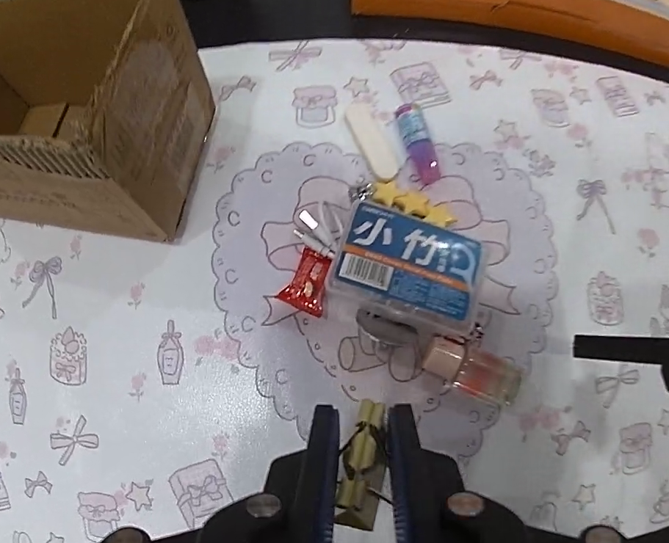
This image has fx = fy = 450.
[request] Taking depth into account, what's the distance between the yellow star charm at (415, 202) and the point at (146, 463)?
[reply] Roughly 241 mm
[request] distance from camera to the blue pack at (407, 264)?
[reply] Roughly 238 mm
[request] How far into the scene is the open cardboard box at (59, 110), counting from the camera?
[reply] Roughly 310 mm
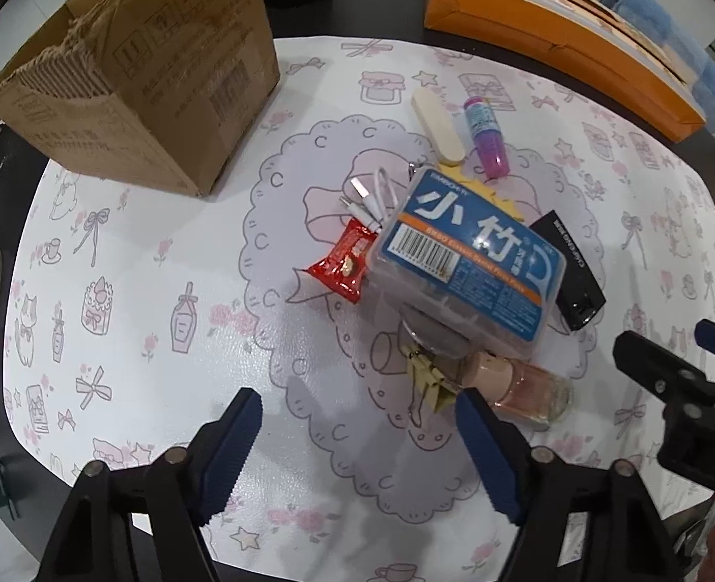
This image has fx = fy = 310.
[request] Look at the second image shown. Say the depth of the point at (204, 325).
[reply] Roughly 156 mm
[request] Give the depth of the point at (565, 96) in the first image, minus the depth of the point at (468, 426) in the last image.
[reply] 224 mm
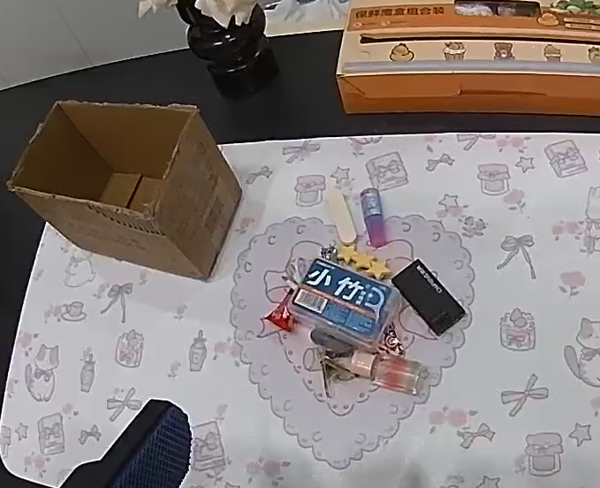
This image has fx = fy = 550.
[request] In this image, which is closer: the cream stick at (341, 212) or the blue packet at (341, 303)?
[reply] The blue packet
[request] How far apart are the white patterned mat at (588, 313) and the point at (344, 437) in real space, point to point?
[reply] Roughly 243 mm
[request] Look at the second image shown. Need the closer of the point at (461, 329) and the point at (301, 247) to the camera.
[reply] The point at (461, 329)
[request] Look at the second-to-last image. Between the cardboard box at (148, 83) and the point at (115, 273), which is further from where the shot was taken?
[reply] The point at (115, 273)
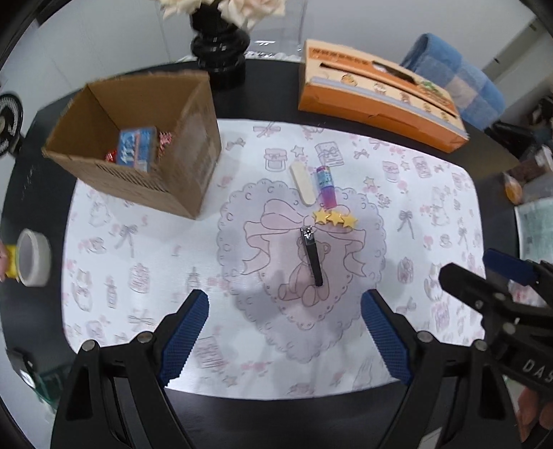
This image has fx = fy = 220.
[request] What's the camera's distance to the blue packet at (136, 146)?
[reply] Roughly 233 mm
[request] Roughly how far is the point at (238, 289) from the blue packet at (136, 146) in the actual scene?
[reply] Roughly 227 mm
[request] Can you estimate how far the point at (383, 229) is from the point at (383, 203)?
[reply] Roughly 40 mm
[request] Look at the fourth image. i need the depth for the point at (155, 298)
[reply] Roughly 242 mm
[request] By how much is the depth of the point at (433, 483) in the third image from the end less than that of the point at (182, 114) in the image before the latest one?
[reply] 336 mm
